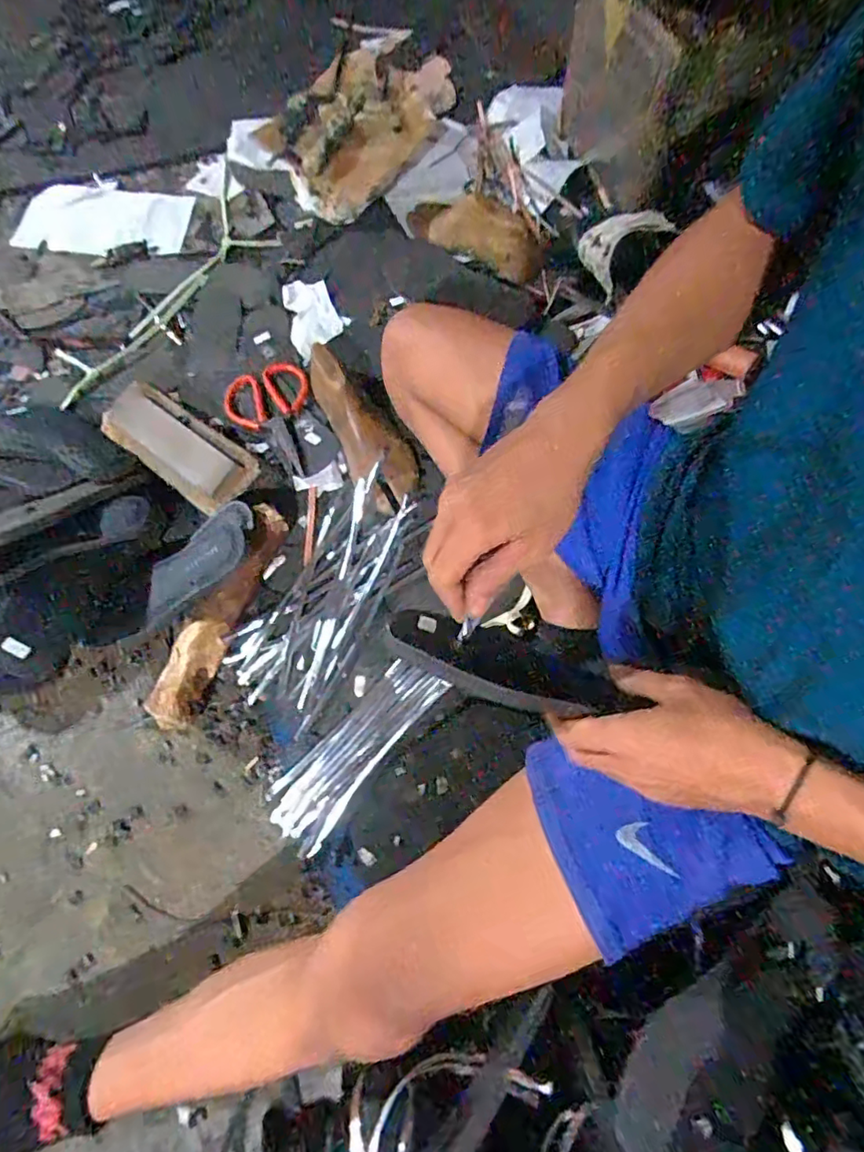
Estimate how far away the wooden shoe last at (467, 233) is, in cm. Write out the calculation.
Edge pixels: (417, 205), (543, 266)
Physical span: about 20.0 cm
Apparent span = sqrt((543 - 417)^2 + (266 - 205)^2) = 140 px
Focal length: about 570 px
Depth = focal length * physical span / apparent span = 570 * 20.0 / 140 = 81.4 cm
